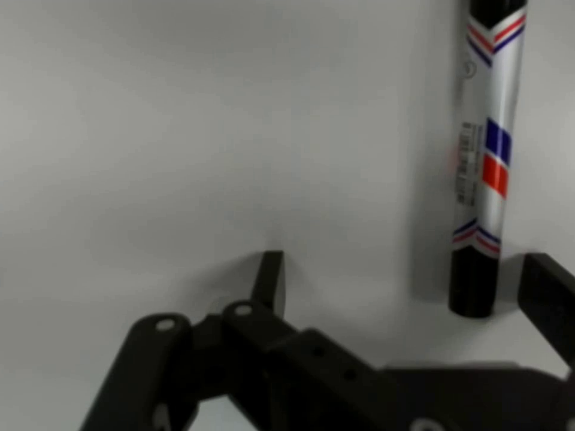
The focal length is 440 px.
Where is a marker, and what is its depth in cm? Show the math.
Position in the image: (480, 231)
Edges: (459, 154), (511, 160)
Apparent size = sqrt((511 - 459)^2 + (160 - 154)^2) = 52 px
True size: about 1.5 cm
Distance = focal length * true size / apparent size = 440 * 1.5 / 52 = 12.7 cm
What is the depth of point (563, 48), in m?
0.13
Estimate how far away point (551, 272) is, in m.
0.14
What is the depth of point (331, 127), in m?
0.14
